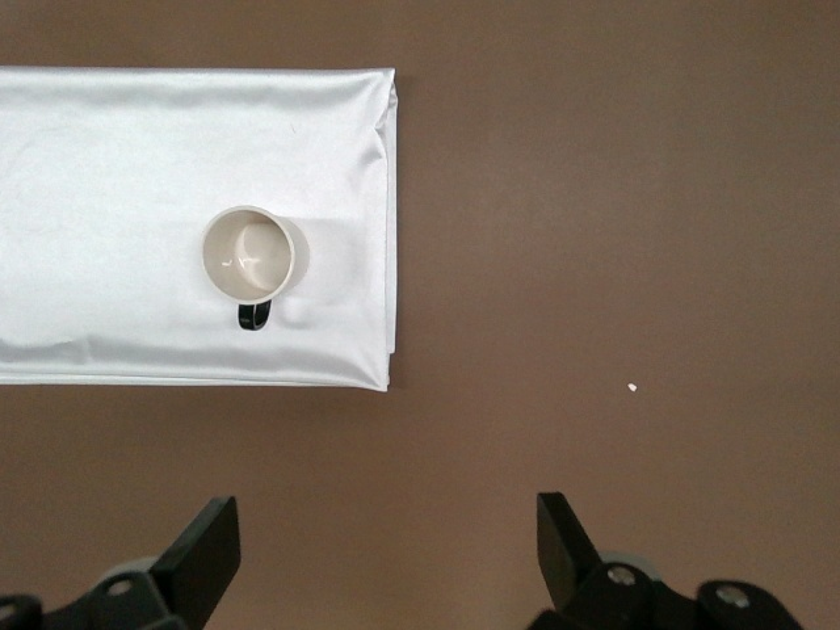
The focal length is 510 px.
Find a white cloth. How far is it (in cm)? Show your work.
Pixel: (121, 160)
Edges: (197, 384), (198, 70)
Span in pixels = √((198 - 197)² + (384 - 70)²) = 314 px
Real span ≈ 34.6 cm
Distance from the camera = focal length · real span / span in pixels = 510 · 34.6 / 314 = 56.2 cm
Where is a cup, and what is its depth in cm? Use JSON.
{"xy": [252, 248], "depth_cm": 57.1}
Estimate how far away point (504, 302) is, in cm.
57.6
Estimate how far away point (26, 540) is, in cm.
62.1
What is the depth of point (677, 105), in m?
0.547
